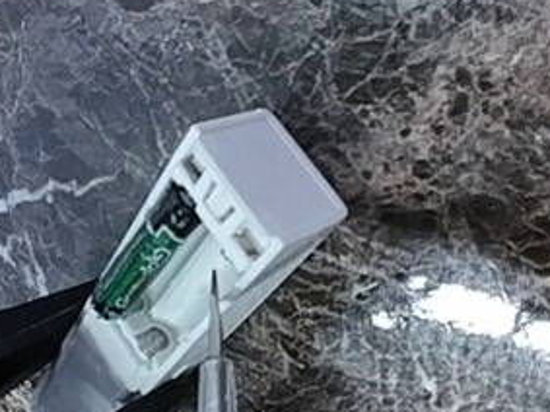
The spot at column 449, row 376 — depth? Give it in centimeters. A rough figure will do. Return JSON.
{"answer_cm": 13}
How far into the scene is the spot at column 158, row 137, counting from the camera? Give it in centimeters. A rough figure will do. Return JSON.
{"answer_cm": 16}
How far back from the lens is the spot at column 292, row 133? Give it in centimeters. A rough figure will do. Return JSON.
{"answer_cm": 14}
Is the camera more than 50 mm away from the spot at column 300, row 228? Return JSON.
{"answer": true}
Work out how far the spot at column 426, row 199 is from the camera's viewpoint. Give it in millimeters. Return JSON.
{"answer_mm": 123}
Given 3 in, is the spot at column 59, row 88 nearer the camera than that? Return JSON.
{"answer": false}
